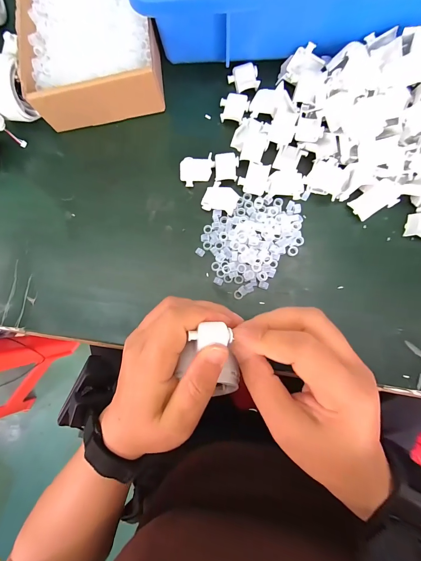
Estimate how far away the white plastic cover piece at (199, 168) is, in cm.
27.5
